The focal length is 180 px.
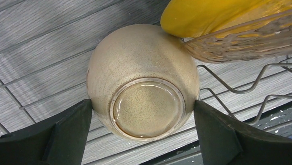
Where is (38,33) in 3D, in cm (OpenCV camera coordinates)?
(-11.3, -5.2, 18.2)

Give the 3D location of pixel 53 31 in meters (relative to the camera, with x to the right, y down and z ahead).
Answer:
(-0.098, -0.053, 0.182)

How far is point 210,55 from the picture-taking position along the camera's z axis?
0.122 metres

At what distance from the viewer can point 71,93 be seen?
21.5 cm

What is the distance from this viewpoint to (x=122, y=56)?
120 mm

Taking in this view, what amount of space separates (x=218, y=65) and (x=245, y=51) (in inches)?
4.36

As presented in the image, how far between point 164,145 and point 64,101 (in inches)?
6.17

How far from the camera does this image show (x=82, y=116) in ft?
0.388

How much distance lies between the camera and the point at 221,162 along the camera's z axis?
8.5cm

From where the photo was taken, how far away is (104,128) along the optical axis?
24.2 centimetres

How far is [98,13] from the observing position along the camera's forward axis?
0.585 ft

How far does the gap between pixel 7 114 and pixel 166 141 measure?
217mm

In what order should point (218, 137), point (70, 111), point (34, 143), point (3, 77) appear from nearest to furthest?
1. point (34, 143)
2. point (218, 137)
3. point (70, 111)
4. point (3, 77)

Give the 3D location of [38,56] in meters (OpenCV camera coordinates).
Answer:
(-0.120, -0.029, 0.192)

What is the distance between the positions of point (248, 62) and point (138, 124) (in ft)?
0.549

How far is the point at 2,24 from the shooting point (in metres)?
0.175

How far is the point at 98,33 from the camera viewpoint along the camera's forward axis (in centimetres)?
18.7

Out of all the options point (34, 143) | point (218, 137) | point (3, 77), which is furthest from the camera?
point (3, 77)

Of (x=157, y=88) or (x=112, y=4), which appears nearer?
(x=157, y=88)

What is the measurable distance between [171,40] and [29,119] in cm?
21.2

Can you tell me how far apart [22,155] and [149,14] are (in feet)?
0.535

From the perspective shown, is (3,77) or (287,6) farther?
(3,77)
